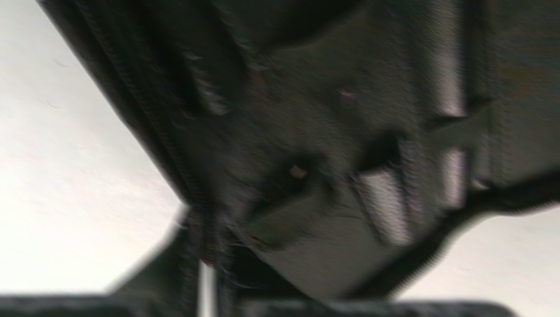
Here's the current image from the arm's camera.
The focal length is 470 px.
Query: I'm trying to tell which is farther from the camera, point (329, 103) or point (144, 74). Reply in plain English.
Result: Of point (329, 103) and point (144, 74), the more distant from the viewpoint is point (329, 103).
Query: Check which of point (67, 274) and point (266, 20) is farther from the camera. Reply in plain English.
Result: Ranking point (67, 274) and point (266, 20) by depth, the farther comes out as point (67, 274).
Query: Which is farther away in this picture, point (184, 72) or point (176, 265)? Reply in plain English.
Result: Ranking point (184, 72) and point (176, 265) by depth, the farther comes out as point (184, 72).
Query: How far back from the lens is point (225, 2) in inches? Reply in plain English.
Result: The estimated depth of point (225, 2) from the camera is 5.5 inches.
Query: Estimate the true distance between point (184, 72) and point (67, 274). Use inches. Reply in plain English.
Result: The 3D distance between point (184, 72) and point (67, 274) comes to 4.9 inches.
